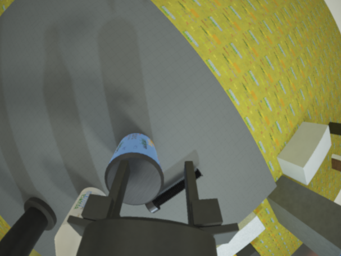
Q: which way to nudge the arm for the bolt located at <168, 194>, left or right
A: right
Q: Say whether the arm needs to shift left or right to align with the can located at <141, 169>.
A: left
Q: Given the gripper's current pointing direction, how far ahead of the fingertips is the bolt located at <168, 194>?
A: 0.076m
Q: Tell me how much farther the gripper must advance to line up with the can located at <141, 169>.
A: 0.011m
